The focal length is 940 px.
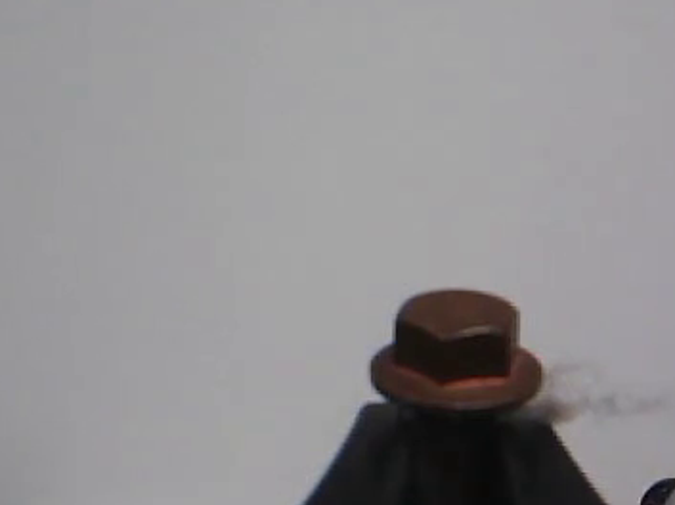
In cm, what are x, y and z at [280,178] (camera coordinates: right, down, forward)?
(-4.0, -5.2, 67.4)

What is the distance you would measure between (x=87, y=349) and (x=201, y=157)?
0.186m

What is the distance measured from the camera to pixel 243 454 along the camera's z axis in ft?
2.412

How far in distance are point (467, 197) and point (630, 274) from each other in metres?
0.117

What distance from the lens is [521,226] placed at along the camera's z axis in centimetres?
61.4

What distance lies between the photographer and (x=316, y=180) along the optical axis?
664 mm

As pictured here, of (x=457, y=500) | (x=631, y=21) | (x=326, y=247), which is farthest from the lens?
(x=326, y=247)

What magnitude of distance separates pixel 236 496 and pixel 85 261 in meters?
0.214

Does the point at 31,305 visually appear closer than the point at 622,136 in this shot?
No

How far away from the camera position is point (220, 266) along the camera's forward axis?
0.707 meters

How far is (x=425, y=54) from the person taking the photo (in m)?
0.613

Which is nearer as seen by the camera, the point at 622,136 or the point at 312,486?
the point at 622,136

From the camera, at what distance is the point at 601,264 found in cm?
59.8

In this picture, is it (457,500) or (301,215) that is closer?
(457,500)

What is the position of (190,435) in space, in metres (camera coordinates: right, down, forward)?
(-0.112, 0.140, 0.749)

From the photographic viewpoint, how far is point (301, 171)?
0.667 m

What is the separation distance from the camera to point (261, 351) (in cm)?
71.1

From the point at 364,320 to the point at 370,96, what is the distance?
0.159 m

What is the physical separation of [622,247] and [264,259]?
0.256 m

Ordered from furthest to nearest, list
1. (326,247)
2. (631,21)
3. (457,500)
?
(326,247) > (631,21) > (457,500)

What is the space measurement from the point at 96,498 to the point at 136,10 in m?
0.385

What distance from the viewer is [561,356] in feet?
2.035

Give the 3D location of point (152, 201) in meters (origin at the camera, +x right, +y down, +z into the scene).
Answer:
(-0.136, -0.038, 0.717)
